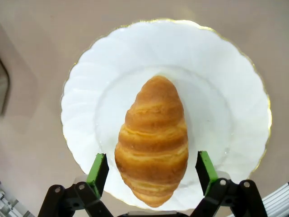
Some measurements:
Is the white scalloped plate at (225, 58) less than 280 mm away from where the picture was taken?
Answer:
yes
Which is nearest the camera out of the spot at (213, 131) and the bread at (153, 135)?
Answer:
For the spot at (213, 131) versus the bread at (153, 135), closer to the camera is the bread at (153, 135).
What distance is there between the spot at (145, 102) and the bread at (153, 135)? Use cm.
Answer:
The spot at (145, 102) and the bread at (153, 135) are 2.7 cm apart.
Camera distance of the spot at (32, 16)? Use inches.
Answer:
The spot at (32, 16) appears at a camera distance of 5.6 in.
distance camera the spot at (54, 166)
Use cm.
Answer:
Measured from the camera, the spot at (54, 166) is 23.0 cm away.
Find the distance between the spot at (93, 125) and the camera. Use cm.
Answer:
The distance between the lens and the spot at (93, 125) is 16.9 cm.
